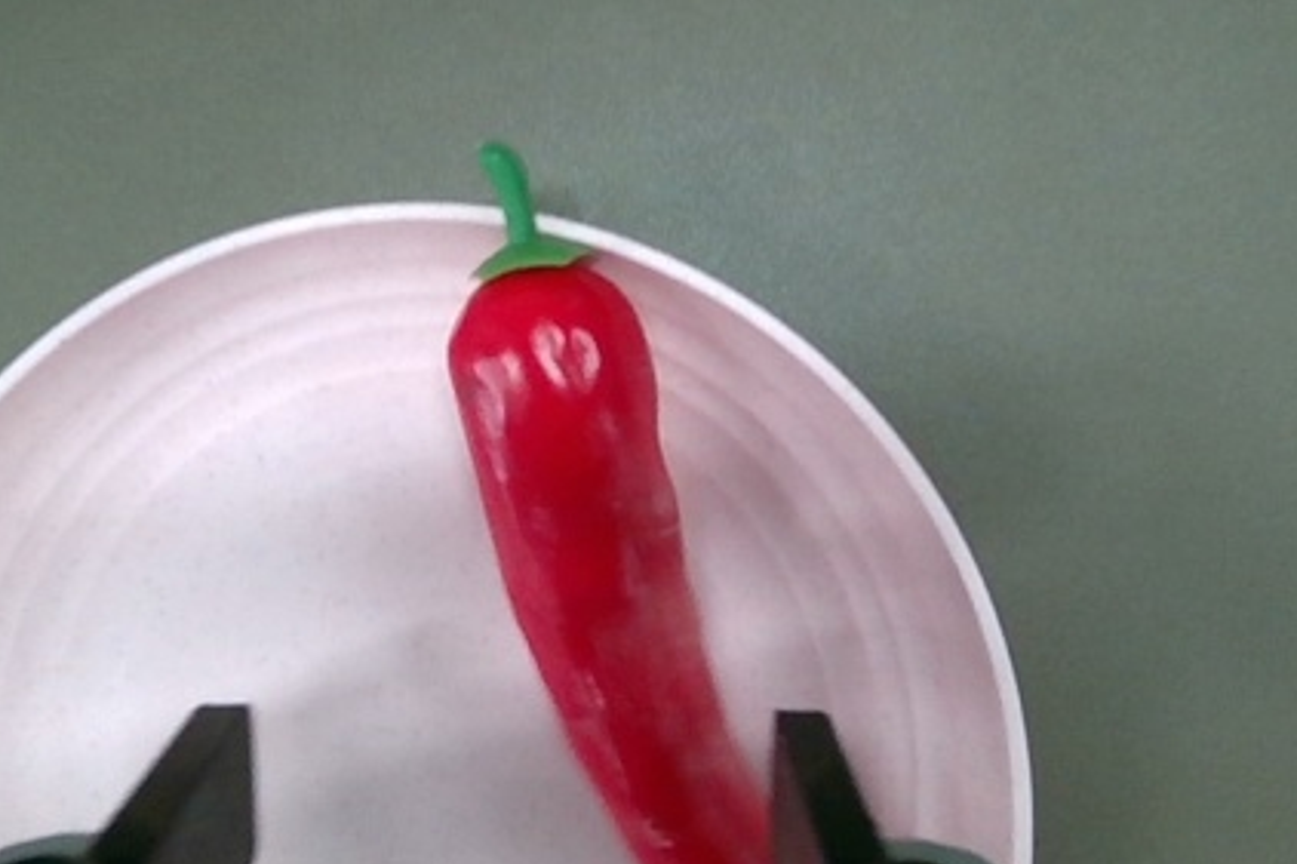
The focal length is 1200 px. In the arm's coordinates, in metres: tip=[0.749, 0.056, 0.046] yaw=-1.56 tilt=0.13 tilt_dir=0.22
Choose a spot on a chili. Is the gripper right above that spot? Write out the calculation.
Chili: at (594, 558)
Where the gripper would land: (532, 687)
Gap right in the image ≈ 0.011 m
Gap up in the image ≈ 0.023 m
Image right, in the arm's axes = (cos(yaw), sin(yaw)) = (cos(-1.56), sin(-1.56)) = (0.011, -1.000)
Image up, in the arm's axes = (-sin(yaw), cos(yaw)) = (1.000, 0.011)
Move = gap right × image right + gap up × image up = 0.011 × (0.011, -1.000) + 0.023 × (1.000, 0.011) = (0.023, -0.011) m
New position = tip + move = (0.749, 0.056) + (0.023, -0.011) = (0.772, 0.045) m
Length of the move = √(0.023² + (-0.011)²) = 0.025 m
Lined up (within 0.02 m)? 0.025 ≥ 0.02, so no
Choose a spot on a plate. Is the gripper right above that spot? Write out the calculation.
Plate: at (182, 478)
Where the gripper would land: (532, 687)
Gap right in the image ≈ -0.063 m
Gap up in the image ≈ 0.035 m
Image right, in the arm's axes = (cos(yaw), sin(yaw)) = (cos(-1.56), sin(-1.56)) = (0.011, -1.000)
Image up, in the arm's axes = (-sin(yaw), cos(yaw)) = (1.000, 0.011)
Move = gap right × image right + gap up × image up = -0.063 × (0.011, -1.000) + 0.035 × (1.000, 0.011) = (0.034, 0.063) m
New position = tip + move = (0.749, 0.056) + (0.034, 0.063) = (0.783, 0.119) m
Length of the move = √(0.034² + 0.063²) = 0.072 m
Lined up (within 0.02 m)? 0.072 ≥ 0.02, so no
